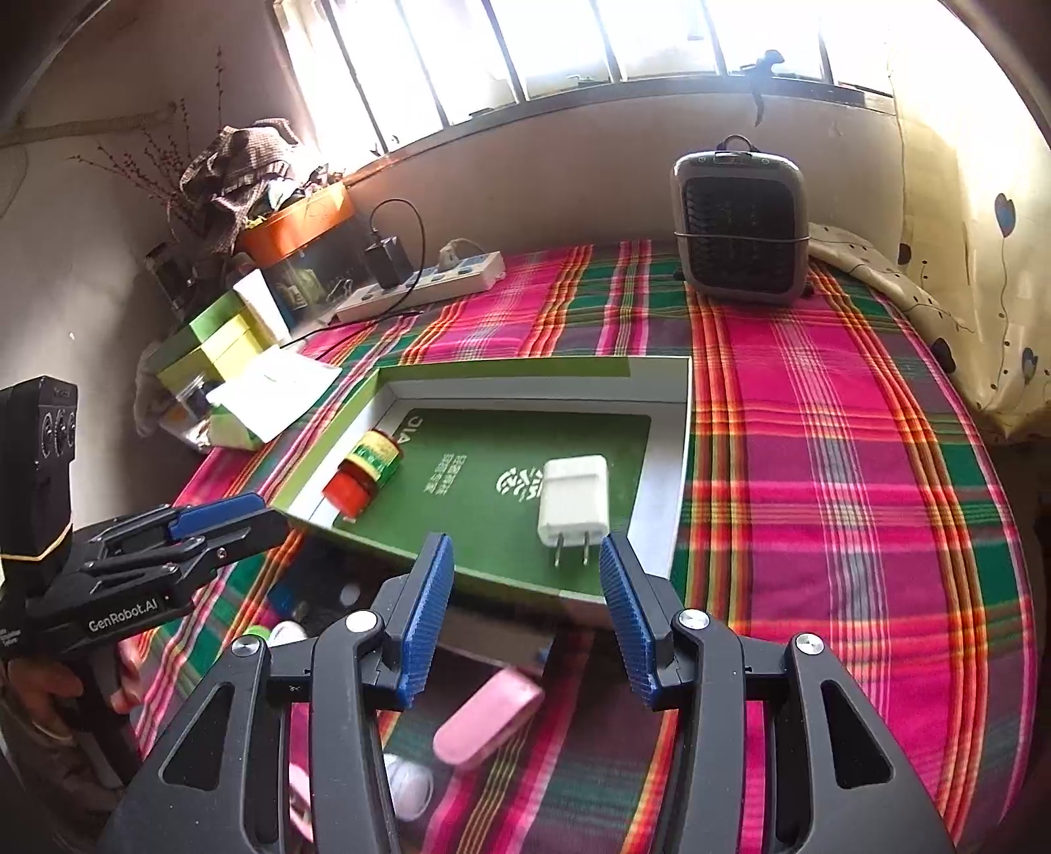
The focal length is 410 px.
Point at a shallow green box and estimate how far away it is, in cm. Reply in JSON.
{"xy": [680, 447], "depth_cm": 21.4}
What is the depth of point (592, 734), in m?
0.13
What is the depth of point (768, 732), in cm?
5.6
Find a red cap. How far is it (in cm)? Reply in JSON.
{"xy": [348, 495], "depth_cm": 23.5}
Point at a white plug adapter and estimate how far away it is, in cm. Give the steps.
Pixel: (573, 500)
Edge pixels: (539, 511), (609, 510)
Span in pixels = √((609 - 539)² + (511 - 510)²) = 70 px
Actual span ≈ 3.3 cm
Depth = focal length · actual span / span in pixels = 410 · 3.3 / 70 = 19.3 cm
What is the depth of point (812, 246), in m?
0.32
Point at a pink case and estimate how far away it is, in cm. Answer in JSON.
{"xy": [490, 717], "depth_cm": 12.5}
